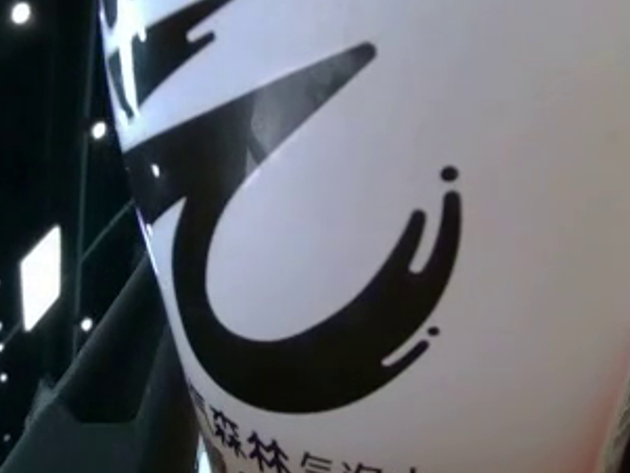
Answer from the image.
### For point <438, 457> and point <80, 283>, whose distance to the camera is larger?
point <80, 283>

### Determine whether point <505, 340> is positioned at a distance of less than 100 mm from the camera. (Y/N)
Y

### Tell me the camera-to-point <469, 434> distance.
roughly 72 mm

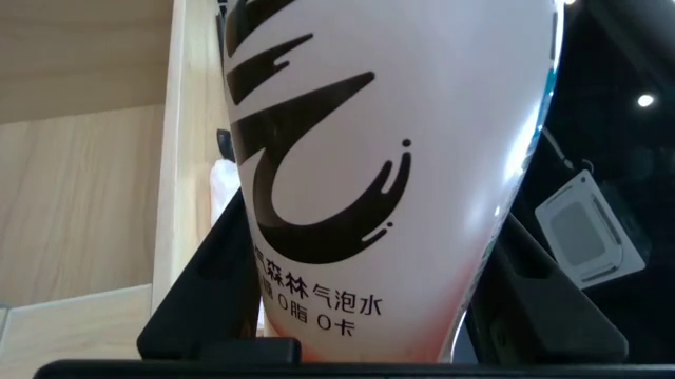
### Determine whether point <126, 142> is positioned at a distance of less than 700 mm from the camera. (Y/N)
N

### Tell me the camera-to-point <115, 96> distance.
roughly 1070 mm

